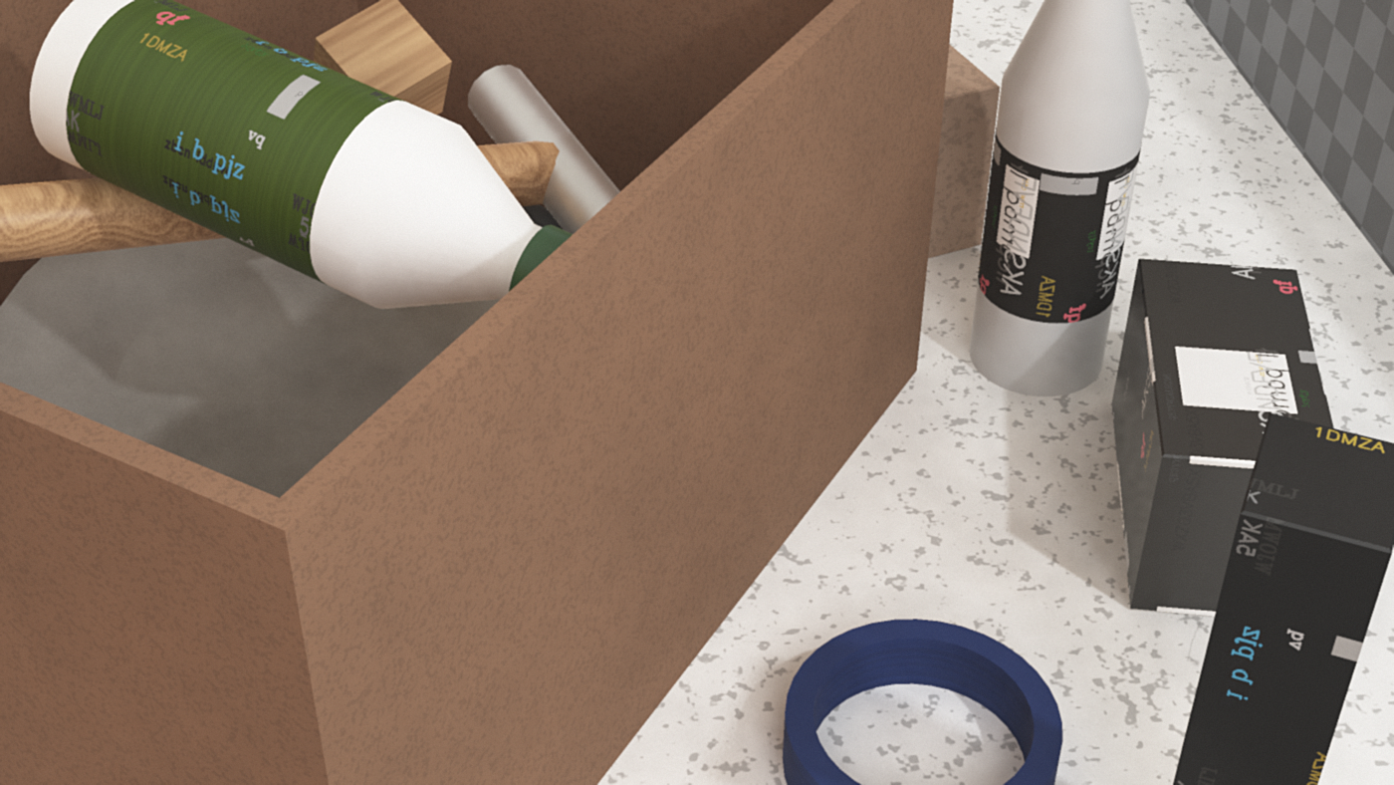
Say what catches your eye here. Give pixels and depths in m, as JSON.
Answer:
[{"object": "bottle", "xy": [281, 155], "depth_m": 0.582}]

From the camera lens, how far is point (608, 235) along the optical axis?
533 millimetres

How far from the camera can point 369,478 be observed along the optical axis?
459mm

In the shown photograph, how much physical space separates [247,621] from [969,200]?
1.716ft

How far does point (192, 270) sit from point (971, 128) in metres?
0.366

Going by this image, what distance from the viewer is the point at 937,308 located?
0.883m

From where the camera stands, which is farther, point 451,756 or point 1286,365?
point 1286,365

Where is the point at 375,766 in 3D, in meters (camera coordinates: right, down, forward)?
(-0.087, 0.101, 0.508)

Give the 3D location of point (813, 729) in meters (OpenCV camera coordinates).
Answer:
(0.040, 0.116, 0.646)

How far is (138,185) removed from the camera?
613mm

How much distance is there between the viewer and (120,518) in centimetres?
46.7

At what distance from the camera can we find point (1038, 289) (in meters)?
0.797

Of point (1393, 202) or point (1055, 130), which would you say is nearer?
point (1055, 130)

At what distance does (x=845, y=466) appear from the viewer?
79.2 centimetres

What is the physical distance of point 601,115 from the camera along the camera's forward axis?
2.768ft

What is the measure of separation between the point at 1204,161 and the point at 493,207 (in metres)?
0.525

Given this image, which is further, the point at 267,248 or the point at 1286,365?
the point at 1286,365

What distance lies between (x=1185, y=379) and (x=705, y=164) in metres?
0.238
